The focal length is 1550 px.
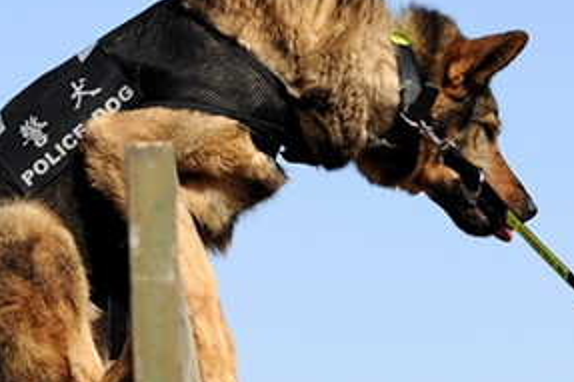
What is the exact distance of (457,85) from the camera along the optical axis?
6.75 metres

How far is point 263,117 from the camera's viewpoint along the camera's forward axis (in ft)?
19.5

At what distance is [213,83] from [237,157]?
292 mm

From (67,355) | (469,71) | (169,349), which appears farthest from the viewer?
(469,71)

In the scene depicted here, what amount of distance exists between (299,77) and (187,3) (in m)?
0.52

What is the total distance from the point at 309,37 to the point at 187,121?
734mm

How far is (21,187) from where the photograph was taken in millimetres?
5679

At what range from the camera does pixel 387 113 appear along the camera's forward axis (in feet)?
21.0

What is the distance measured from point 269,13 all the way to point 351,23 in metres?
0.37

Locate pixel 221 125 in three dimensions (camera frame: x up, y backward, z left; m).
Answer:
(0.24, -5.73, 0.24)

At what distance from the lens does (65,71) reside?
19.2ft

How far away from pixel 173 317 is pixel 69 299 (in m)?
2.36

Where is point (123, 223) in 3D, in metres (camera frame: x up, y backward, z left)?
(-0.12, -5.68, 0.59)

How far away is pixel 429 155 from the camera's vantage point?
674 cm

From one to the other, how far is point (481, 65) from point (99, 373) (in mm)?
2419

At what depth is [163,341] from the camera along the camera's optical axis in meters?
3.05

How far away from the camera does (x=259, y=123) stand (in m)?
5.91

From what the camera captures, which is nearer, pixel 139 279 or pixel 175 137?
pixel 139 279

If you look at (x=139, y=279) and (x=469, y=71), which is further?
(x=469, y=71)

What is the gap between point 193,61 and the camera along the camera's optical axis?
5.84 meters

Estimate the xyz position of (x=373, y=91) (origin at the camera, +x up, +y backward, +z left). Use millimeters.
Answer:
(406, -6296, -349)

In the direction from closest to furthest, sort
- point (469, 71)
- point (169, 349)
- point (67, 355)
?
1. point (169, 349)
2. point (67, 355)
3. point (469, 71)
